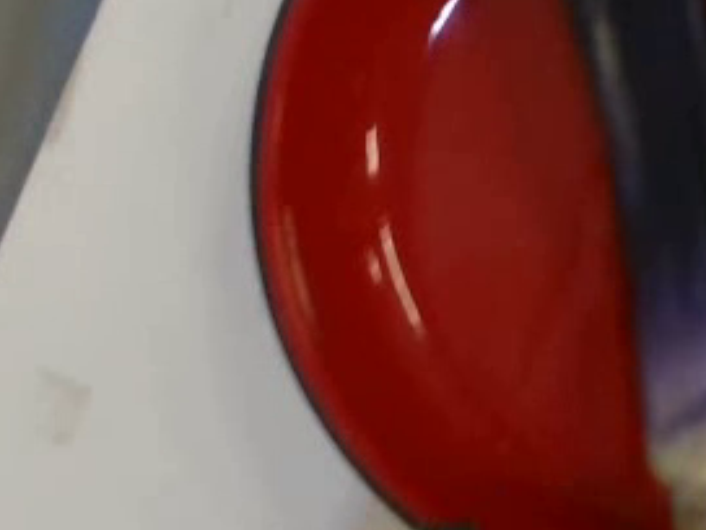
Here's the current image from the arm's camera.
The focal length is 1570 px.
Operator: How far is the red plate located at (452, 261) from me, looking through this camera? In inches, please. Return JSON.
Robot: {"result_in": 16.9}
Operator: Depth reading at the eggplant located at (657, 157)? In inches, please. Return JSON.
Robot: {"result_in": 14.9}
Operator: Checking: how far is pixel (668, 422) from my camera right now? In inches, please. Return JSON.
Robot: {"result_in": 14.5}
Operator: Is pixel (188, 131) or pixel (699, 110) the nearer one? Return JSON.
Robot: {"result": "pixel (699, 110)"}
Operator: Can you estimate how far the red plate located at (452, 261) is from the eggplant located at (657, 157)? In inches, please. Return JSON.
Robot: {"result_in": 2.9}
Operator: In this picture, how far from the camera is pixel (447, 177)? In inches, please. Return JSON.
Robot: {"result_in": 17.1}
